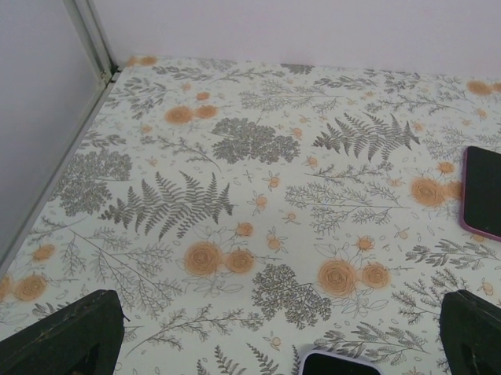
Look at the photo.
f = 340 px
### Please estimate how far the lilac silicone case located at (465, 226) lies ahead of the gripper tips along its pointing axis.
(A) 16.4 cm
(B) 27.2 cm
B

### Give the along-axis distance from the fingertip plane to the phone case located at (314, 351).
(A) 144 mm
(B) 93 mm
A

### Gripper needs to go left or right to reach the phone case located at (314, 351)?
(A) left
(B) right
B

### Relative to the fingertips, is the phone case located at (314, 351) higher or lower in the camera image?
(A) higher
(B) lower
B

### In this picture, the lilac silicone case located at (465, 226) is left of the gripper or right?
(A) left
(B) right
B

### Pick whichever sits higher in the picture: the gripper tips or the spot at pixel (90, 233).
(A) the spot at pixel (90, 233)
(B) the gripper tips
A

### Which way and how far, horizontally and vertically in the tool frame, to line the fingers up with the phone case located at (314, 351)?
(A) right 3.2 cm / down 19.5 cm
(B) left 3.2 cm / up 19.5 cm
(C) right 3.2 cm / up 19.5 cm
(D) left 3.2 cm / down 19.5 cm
A

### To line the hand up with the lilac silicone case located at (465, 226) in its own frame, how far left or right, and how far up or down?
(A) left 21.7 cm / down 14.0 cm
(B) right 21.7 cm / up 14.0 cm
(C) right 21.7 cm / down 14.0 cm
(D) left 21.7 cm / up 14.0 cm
C

